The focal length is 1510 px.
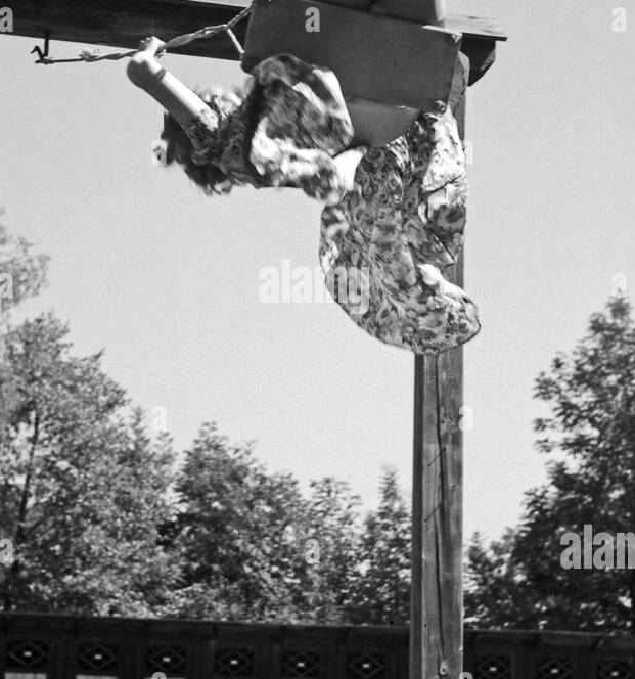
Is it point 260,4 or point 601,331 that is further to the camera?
point 601,331

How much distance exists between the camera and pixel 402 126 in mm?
4440

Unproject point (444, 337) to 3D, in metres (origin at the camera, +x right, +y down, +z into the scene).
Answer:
(0.36, 0.00, 4.31)

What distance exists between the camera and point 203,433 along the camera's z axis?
116ft

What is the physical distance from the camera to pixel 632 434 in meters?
27.1

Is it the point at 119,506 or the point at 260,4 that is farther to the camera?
the point at 119,506

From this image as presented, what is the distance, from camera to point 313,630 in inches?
689

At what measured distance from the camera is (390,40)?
4.35 metres

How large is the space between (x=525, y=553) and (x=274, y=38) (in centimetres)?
2521

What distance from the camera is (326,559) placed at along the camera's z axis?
35018mm

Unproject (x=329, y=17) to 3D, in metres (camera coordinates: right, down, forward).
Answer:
(0.03, -0.92, 4.30)

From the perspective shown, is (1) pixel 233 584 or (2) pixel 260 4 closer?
(2) pixel 260 4

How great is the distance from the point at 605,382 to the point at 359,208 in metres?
24.4

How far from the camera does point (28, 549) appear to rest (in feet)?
92.5

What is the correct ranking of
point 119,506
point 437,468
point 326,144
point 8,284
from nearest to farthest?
1. point 326,144
2. point 437,468
3. point 8,284
4. point 119,506

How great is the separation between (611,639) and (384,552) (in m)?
16.7

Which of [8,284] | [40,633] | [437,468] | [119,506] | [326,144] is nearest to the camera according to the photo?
[326,144]

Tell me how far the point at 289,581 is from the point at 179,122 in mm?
30347

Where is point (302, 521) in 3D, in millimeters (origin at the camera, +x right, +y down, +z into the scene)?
(-356, 4209, 35045)

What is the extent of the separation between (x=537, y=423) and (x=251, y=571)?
26.9ft

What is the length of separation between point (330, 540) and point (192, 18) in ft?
96.6

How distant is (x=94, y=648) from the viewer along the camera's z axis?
56.1ft

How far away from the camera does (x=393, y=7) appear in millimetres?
4388
